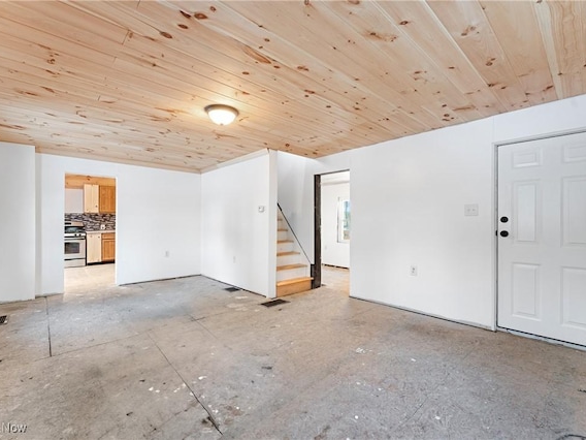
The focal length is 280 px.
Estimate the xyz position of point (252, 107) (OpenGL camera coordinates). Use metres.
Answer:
(-0.39, 1.09, -2.73)

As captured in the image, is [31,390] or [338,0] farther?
[31,390]

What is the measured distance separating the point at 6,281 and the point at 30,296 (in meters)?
0.35

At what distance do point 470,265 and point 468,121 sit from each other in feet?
5.32

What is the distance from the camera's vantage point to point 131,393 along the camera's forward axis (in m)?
1.94

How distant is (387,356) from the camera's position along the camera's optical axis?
2.42 metres

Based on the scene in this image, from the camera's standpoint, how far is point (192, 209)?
606cm

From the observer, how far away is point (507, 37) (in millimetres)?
1675

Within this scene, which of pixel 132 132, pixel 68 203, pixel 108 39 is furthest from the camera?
pixel 68 203

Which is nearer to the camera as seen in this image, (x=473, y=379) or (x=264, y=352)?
(x=473, y=379)

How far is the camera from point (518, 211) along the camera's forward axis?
2842 millimetres

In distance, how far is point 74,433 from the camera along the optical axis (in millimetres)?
1580

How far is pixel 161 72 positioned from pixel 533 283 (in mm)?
3849

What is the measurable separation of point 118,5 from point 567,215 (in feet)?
12.4

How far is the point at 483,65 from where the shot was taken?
1981mm

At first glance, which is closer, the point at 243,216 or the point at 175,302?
the point at 175,302

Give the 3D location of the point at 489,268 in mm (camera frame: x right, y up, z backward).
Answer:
(2128, -519, -2983)

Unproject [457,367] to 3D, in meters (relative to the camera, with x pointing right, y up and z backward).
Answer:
(1.33, -1.19, -2.24)

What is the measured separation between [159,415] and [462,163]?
3.63 metres

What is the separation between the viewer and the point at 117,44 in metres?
1.76

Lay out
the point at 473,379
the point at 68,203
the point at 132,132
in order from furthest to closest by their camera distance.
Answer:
the point at 68,203 > the point at 132,132 > the point at 473,379

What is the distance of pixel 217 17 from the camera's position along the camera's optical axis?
4.96 feet

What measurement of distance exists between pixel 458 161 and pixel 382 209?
1109 millimetres
